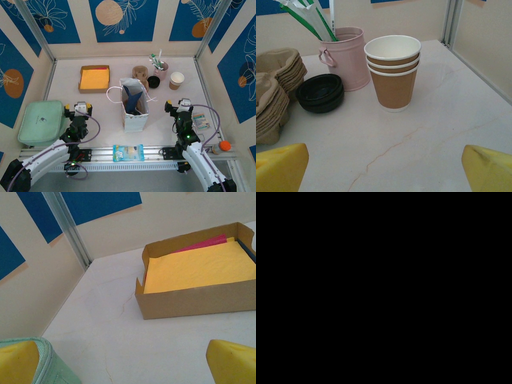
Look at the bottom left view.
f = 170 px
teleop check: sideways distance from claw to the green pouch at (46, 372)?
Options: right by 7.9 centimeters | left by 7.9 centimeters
left by 7.9 centimeters
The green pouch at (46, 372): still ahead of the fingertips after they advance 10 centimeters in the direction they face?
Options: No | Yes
No
